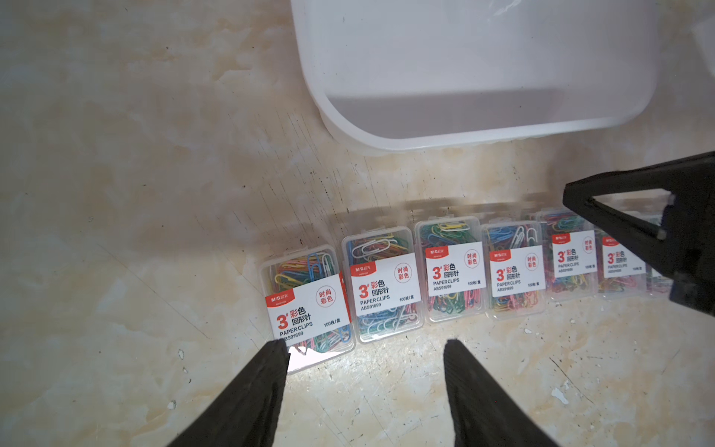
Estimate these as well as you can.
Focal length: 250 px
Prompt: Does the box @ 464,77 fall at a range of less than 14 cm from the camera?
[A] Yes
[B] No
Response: B

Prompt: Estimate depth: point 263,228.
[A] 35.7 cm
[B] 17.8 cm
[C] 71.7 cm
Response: B

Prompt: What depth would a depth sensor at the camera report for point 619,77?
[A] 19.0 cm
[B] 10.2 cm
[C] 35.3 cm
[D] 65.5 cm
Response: A

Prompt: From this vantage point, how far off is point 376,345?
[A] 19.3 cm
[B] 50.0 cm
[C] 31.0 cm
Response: A

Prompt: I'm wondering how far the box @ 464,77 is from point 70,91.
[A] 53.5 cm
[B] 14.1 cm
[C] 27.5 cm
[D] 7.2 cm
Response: C

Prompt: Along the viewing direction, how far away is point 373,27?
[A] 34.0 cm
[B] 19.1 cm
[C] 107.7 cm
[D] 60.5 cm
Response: B

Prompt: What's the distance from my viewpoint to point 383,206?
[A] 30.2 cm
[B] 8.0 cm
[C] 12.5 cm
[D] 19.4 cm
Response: D

